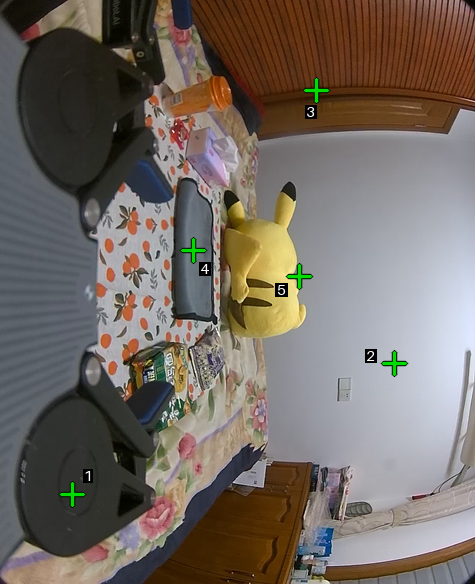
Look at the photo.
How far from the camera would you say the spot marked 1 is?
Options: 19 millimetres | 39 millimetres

39 millimetres

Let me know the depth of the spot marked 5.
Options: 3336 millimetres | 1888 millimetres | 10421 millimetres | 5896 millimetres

1888 millimetres

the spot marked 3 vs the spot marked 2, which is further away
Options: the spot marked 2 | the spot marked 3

the spot marked 2

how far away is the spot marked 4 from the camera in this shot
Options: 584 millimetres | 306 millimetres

584 millimetres

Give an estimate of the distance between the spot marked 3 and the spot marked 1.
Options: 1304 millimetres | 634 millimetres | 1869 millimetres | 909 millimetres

1304 millimetres

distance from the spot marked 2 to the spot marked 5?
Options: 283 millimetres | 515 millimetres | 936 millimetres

936 millimetres

